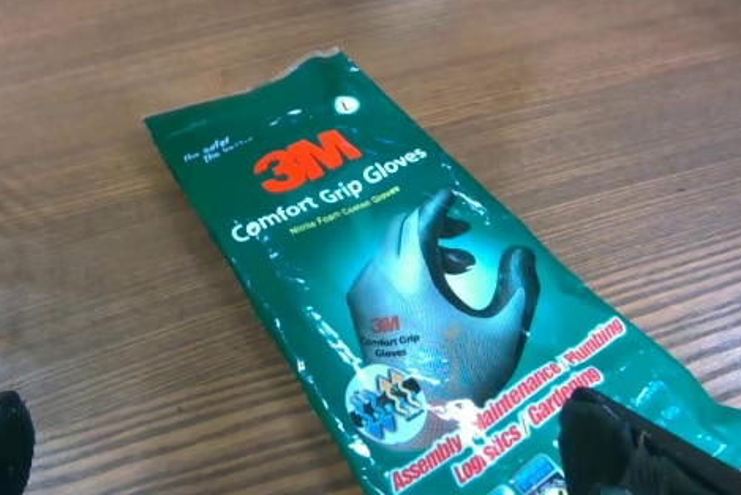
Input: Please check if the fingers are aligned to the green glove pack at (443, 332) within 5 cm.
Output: No.
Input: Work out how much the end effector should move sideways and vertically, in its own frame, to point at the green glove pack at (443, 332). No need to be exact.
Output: 6 cm to the right and 6 cm down.
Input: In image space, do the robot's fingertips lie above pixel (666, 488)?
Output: Yes.
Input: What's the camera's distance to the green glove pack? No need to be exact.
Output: 22 cm.
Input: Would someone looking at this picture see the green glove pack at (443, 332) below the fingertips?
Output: No.
